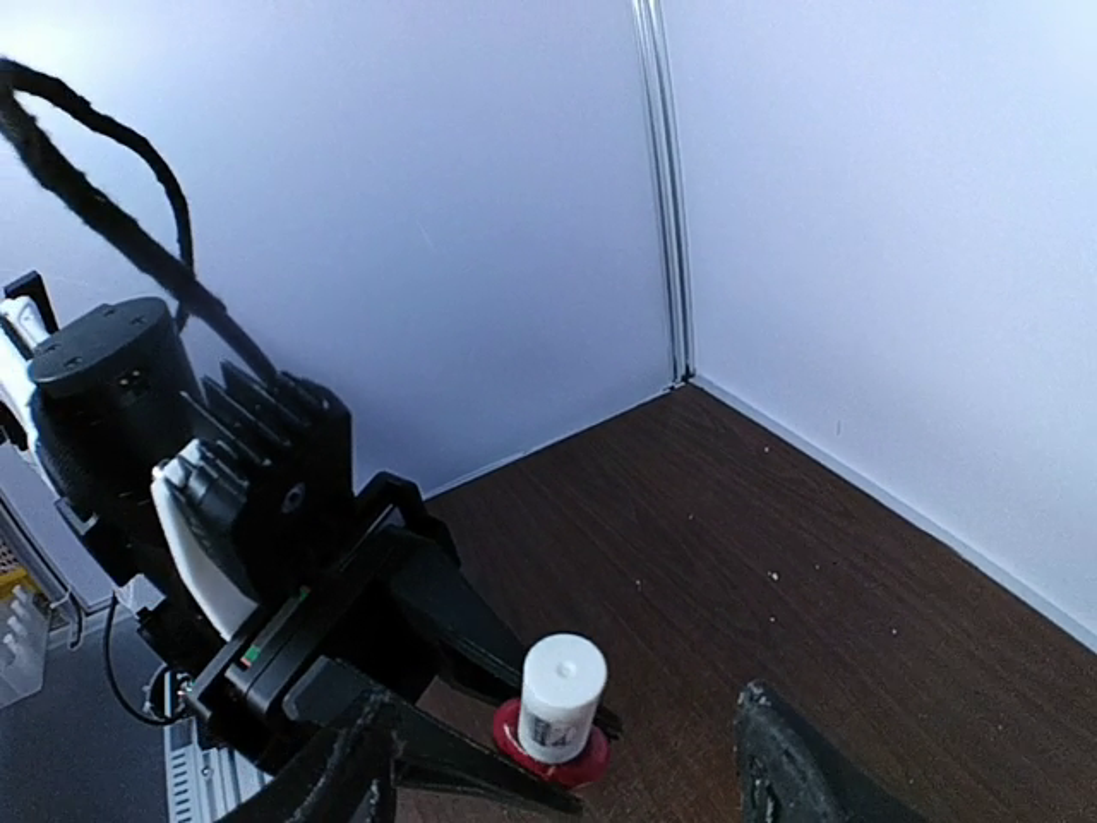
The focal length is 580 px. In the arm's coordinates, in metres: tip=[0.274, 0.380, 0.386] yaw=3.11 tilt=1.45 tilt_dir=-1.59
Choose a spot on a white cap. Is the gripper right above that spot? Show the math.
White cap: pixel (566, 664)
Spot straight below the gripper: (566, 719)
Gap right in the image: about 0.002 m
Gap up in the image: about 0.009 m
Image right, in the arm's axes = (cos(yaw), sin(yaw)) = (cos(3.11), sin(3.11)) = (-1.000, 0.032)
Image up, in the arm's axes = (-sin(yaw), cos(yaw)) = (-0.032, -1.000)
Move = gap right * image right + gap up * image up = 0.002 * (-1.000, 0.032) + 0.009 * (-0.032, -1.000) = (-0.002, -0.009) m
New position = tip + move = (0.274, 0.380) + (-0.002, -0.009) = (0.272, 0.371) m
Distance to move = sqrt((-0.002)^2 + (-0.009)^2) = 0.009 m
Lined up (within 0.02 m)? 0.009 < 0.02, so yes
